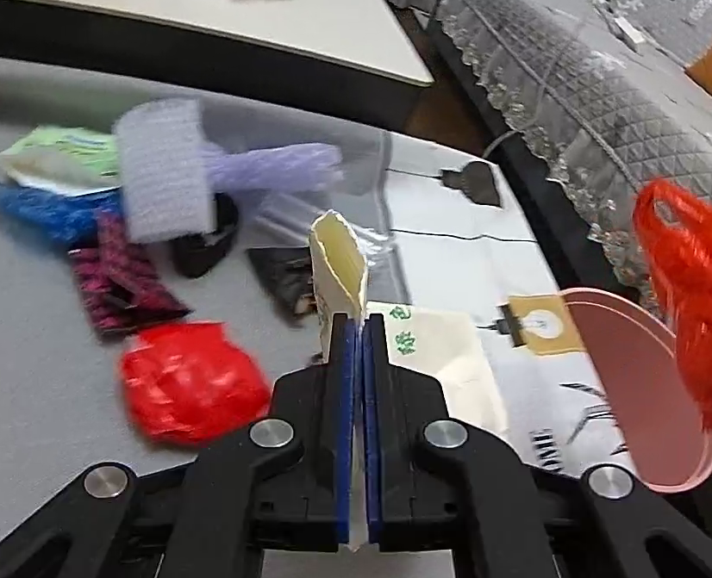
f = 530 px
Query: what depth is the spot at (517, 380) at
Spell it out.
Result: thirty-six centimetres
Query: what depth is the spot at (614, 316) at
Spell it out.
Result: fifty-six centimetres
Query: The spot at (47, 54) — depth? Spell it out.
Result: thirty-six centimetres
Query: the depth at the spot at (663, 45)? Spell it out.
Result: one hundred forty-three centimetres
